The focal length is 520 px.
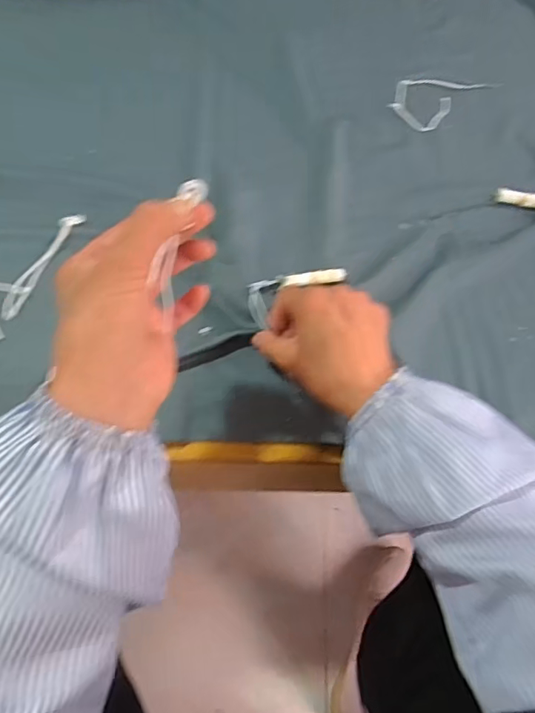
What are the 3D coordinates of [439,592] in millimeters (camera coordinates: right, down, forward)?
(119, 163, 359)

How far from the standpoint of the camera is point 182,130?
59.5 cm

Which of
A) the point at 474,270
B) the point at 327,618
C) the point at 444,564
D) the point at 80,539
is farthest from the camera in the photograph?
the point at 327,618

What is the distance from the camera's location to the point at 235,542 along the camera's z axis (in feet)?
2.88

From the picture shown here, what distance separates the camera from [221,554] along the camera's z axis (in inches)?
34.26

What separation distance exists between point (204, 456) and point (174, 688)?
535mm

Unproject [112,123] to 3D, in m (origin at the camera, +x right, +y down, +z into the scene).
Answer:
(-0.180, -0.270, 0.603)

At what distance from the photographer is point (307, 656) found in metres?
0.80

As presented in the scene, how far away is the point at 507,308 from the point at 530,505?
0.25m

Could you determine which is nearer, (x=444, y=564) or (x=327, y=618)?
(x=444, y=564)

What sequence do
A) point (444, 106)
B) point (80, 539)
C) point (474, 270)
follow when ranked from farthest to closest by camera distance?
point (444, 106) → point (474, 270) → point (80, 539)

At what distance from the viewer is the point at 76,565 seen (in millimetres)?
234

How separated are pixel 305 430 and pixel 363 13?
25.90 inches

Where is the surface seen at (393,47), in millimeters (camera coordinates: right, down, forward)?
(178, -435, 731)

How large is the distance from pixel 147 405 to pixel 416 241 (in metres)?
0.38

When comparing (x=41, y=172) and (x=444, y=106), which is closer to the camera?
(x=41, y=172)

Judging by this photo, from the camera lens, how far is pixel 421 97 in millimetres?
668

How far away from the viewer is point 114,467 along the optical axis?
25.0cm

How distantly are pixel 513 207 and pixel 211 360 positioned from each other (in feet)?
1.32

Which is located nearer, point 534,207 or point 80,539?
point 80,539

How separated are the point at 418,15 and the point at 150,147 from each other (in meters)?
0.49

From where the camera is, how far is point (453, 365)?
47.1 centimetres

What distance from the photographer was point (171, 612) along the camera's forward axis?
817mm
